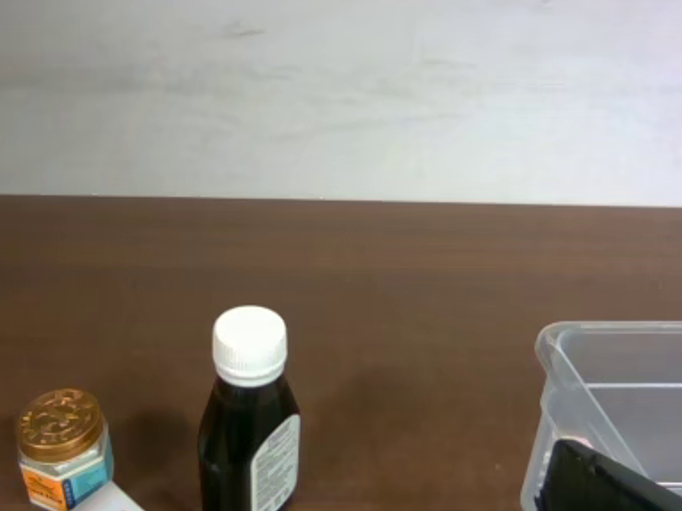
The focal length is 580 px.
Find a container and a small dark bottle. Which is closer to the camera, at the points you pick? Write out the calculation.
Container: at (61, 423), depth ≈ 26.4 cm
Small dark bottle: at (251, 421), depth ≈ 23.6 cm
Comparison: 23.6 < 26.4
Closer to the camera: small dark bottle
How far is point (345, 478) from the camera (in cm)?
30.3
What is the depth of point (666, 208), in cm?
61.7
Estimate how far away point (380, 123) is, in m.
0.587
